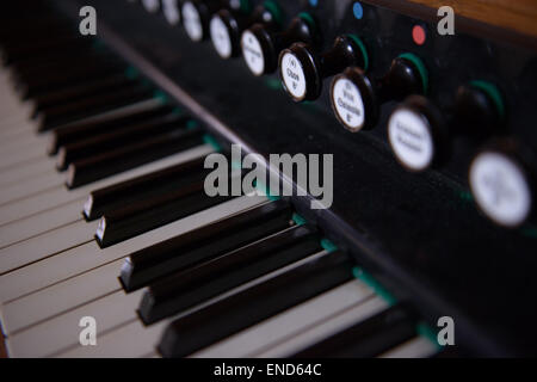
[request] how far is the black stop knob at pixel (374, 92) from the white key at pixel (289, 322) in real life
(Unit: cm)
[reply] 9.1
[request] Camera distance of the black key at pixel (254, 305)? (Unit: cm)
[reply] 32.2
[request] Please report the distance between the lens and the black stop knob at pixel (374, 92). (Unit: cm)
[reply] 31.1
